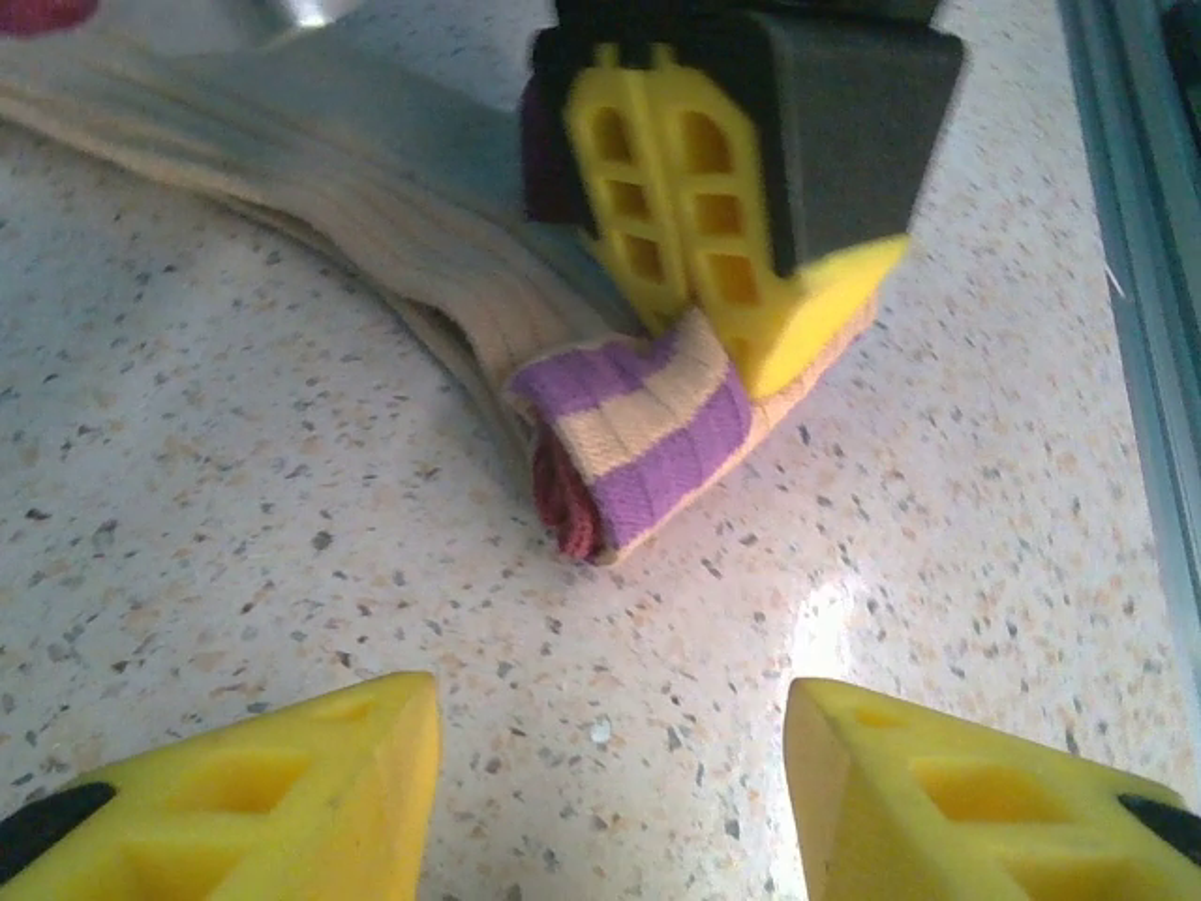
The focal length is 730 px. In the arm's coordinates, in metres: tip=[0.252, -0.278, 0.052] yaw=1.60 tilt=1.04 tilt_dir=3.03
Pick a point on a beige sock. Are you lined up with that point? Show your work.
Beige sock: pixel (470, 299)
Going straight down, the gripper lands at: (556, 766)
Gap right in the image ≈ -0.026 m
Gap up in the image ≈ 0.098 m
Image right, in the arm's axes = (cos(yaw), sin(yaw)) = (cos(1.60), sin(1.60)) = (-0.029, 1.000)
Image up, in the arm's axes = (-sin(yaw), cos(yaw)) = (-1.000, -0.029)
Move = gap right · image right + gap up · image up = -0.026 · (-0.029, 1.000) + 0.098 · (-1.000, -0.029) = (-0.097, -0.029) m
Target = tip + move = (0.252, -0.278) + (-0.097, -0.029) = (0.155, -0.307) m
Length of the move = √((-0.097)² + (-0.029)²) = 0.101 m
Lined up (within 0.02 m)? 0.101 ≥ 0.02, so no
